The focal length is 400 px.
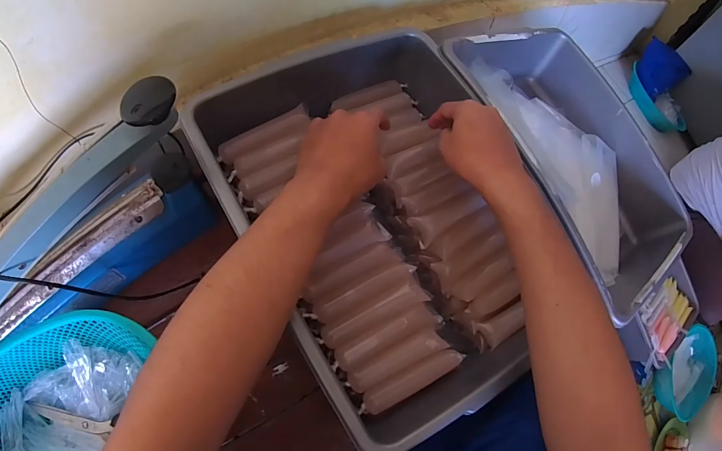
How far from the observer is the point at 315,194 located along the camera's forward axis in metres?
0.314

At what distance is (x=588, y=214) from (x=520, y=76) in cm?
27.0

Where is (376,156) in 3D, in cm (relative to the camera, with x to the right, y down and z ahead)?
(1.5, -6.4, 36.7)

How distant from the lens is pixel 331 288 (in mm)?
379

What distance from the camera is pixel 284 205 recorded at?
30.8 cm

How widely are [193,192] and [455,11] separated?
0.535 m

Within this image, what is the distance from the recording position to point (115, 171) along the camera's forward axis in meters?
0.284

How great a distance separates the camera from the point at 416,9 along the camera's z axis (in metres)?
0.582

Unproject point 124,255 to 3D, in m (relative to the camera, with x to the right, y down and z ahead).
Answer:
(-0.242, 0.023, 0.363)

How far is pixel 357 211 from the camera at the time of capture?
0.417 metres

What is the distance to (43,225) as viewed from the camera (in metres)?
0.255

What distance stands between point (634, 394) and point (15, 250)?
502mm

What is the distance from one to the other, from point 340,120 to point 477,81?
18.2 cm

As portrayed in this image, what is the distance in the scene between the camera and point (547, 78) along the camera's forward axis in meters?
0.619

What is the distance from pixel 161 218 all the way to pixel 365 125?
22.1 centimetres

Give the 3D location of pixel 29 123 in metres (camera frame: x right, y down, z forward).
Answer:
(-0.334, -0.131, 0.307)

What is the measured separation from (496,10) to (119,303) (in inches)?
30.59

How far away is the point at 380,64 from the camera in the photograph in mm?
480
